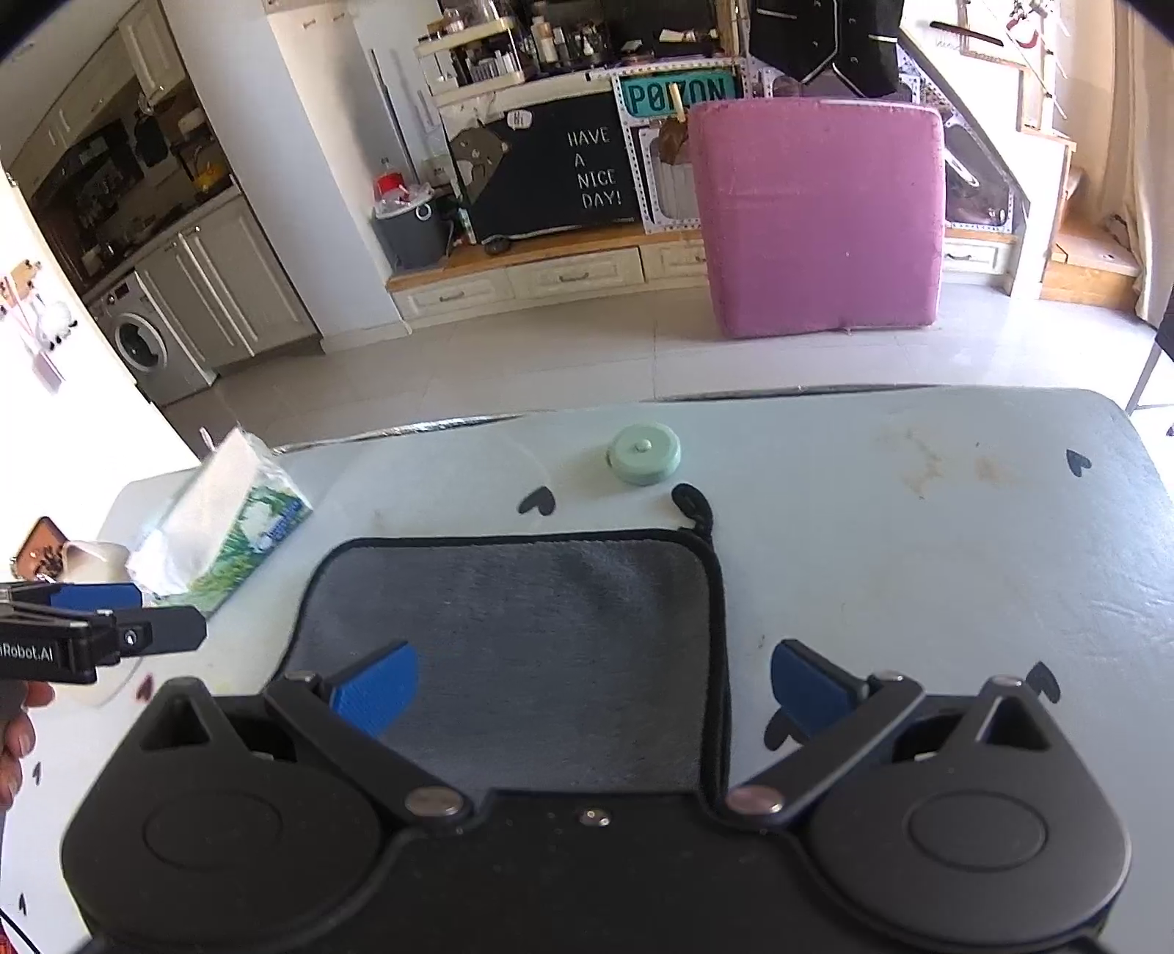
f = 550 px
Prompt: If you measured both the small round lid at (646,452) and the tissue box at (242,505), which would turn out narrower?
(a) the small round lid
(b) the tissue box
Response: a

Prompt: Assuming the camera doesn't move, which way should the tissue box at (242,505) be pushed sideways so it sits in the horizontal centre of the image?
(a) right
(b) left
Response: a

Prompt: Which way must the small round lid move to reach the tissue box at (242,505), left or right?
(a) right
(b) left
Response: b

